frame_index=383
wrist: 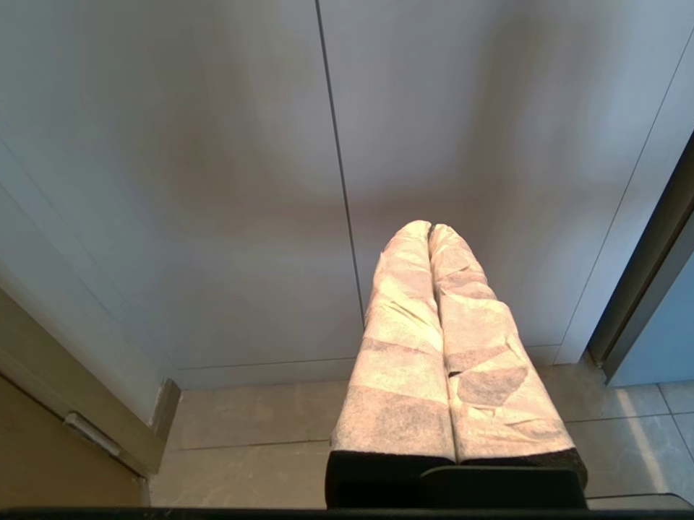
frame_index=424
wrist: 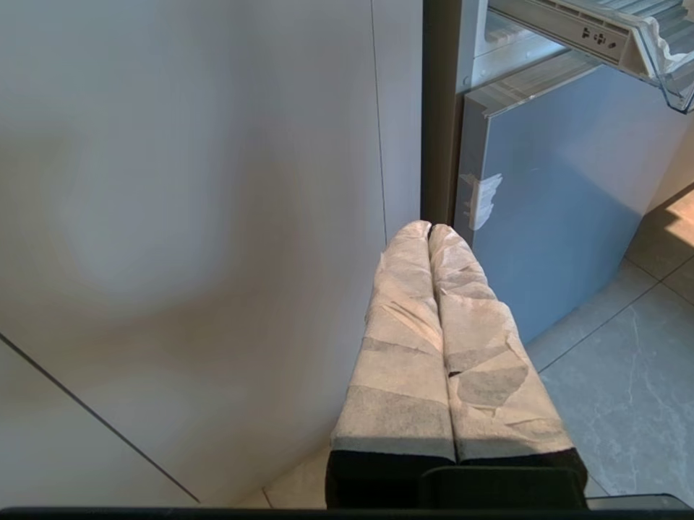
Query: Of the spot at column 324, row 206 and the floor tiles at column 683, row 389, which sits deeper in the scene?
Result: floor tiles at column 683, row 389
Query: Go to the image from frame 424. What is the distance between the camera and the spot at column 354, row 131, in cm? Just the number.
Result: 57.5
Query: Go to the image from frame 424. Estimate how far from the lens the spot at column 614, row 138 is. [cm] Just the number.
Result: 77.2
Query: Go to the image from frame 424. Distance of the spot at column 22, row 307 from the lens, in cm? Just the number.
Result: 48.3
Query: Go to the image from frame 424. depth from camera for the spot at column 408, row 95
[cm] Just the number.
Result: 59.1
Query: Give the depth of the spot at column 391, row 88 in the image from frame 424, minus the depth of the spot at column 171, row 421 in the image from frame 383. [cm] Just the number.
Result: -57.1
